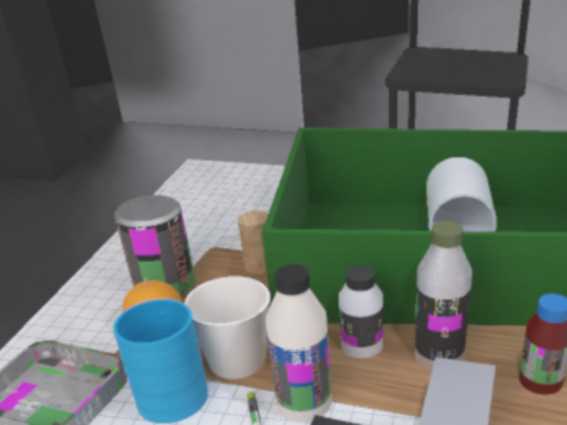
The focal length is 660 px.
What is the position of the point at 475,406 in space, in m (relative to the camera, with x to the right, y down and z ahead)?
(0.169, 0.170, 0.550)

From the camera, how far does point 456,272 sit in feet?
2.007

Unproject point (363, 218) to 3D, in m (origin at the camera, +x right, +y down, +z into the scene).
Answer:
(0.118, 0.008, 0.967)

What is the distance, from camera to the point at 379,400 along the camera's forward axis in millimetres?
636

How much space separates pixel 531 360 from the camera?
0.609 metres

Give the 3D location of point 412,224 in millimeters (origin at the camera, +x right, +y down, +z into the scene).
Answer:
(187, 15, 941)

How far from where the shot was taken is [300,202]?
36.61 inches

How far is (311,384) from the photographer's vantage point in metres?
0.601

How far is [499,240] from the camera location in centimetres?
67.1

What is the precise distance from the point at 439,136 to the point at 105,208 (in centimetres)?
176.7

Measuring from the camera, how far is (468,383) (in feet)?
1.893

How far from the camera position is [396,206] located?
991 mm

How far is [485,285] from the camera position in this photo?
2.296 feet
